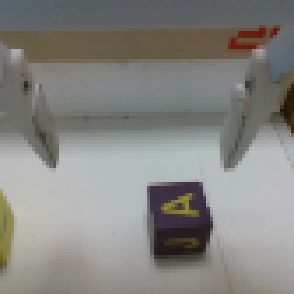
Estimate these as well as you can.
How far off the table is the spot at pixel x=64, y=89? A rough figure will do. 0.03 meters.
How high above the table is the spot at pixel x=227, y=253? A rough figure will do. 0.00 meters.
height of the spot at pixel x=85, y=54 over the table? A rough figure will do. 0.07 meters.
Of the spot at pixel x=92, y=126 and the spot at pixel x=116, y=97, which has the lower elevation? The spot at pixel x=92, y=126.
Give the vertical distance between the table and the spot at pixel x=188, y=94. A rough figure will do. 0.02 meters.
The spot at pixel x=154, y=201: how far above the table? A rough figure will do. 0.03 meters.
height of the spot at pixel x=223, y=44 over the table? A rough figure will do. 0.08 meters.
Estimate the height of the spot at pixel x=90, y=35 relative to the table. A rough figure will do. 0.09 meters.
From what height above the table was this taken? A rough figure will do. 0.23 meters.
